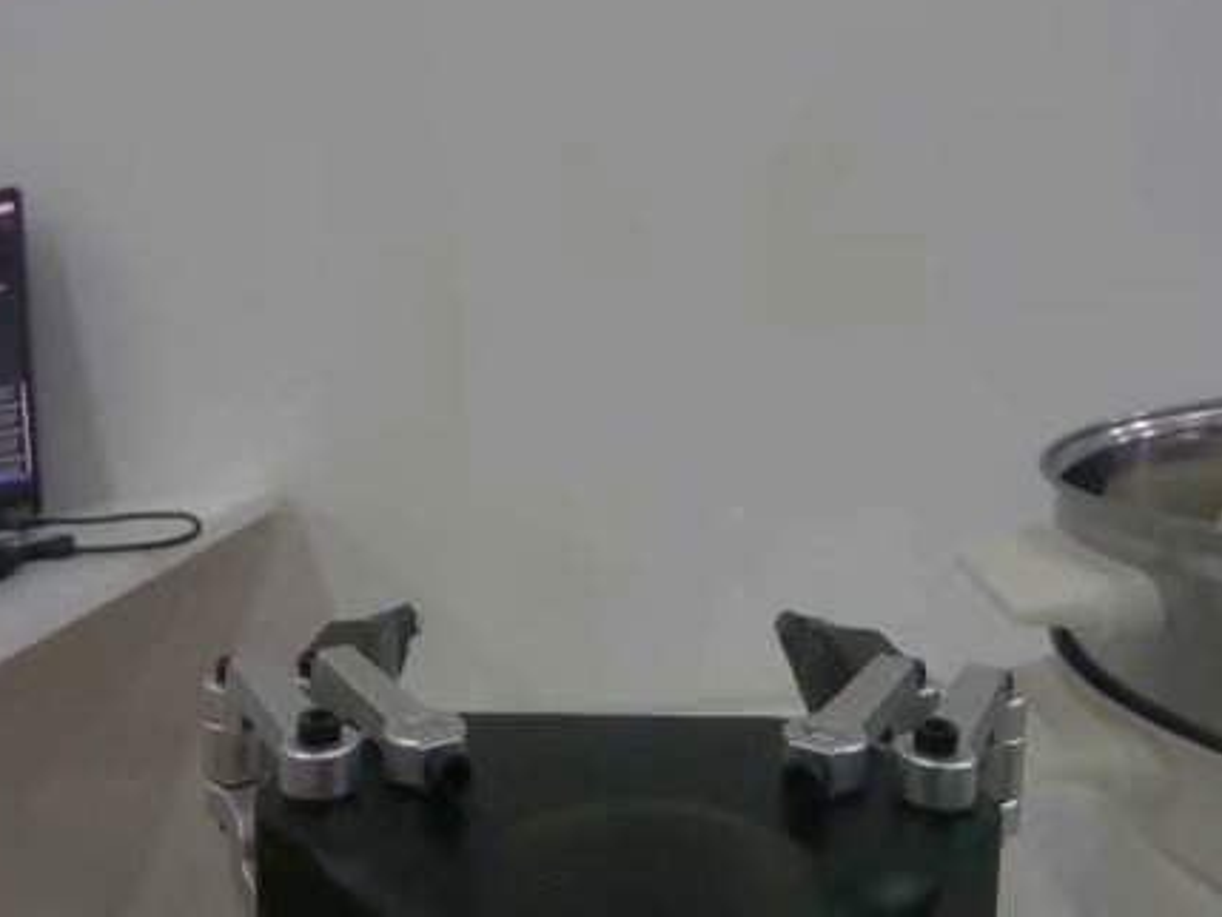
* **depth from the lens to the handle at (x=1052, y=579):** 331 millimeters
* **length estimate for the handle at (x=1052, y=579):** 65 millimeters
